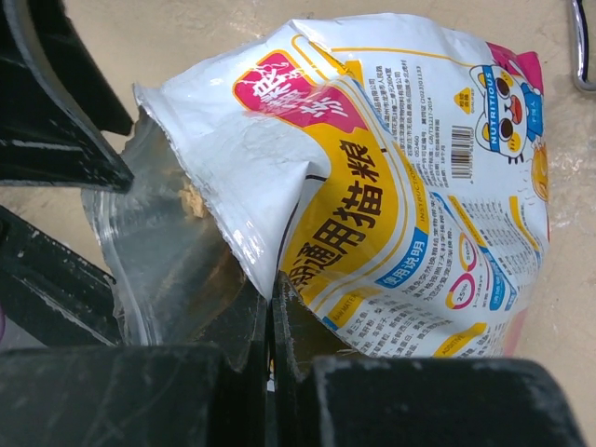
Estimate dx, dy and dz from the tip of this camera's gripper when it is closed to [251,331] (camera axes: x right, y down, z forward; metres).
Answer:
(0.001, -0.004, -0.058)

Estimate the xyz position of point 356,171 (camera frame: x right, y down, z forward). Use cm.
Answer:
(2.3, -2.1, 16.7)

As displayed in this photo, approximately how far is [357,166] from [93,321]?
0.398 meters

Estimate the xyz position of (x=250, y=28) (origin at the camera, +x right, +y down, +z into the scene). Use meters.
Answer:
(-0.052, -0.210, 0.434)

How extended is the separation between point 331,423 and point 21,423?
0.077ft

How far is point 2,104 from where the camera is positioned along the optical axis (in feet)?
0.578

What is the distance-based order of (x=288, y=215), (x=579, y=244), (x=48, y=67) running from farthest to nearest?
(x=579, y=244) > (x=48, y=67) > (x=288, y=215)

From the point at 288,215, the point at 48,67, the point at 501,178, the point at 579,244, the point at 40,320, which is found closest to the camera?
the point at 288,215

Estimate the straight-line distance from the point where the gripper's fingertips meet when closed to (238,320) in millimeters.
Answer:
52

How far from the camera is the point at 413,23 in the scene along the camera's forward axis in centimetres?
25.0

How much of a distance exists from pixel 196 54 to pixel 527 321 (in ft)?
1.400

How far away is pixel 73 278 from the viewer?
0.452 m

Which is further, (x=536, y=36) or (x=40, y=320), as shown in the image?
(x=40, y=320)

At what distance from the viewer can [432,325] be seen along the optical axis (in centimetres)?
21.8

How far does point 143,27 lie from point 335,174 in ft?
1.348

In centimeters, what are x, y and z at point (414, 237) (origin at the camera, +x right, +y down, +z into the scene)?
(5.4, 0.6, 19.0)

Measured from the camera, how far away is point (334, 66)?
0.699 feet

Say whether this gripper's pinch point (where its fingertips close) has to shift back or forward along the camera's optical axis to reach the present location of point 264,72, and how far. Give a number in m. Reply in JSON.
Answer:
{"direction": "forward", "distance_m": 0.062}

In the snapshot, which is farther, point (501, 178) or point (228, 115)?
point (501, 178)

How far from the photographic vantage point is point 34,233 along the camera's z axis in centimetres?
46.6

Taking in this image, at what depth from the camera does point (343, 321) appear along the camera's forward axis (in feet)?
0.647

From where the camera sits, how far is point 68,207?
0.462 meters

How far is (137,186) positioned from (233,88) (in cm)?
7.6

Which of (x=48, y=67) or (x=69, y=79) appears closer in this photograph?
(x=48, y=67)

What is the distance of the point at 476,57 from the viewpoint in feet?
0.882

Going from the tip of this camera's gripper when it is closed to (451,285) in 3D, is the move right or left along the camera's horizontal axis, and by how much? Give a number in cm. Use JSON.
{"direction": "right", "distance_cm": 8.9}

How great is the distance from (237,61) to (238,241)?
132 mm
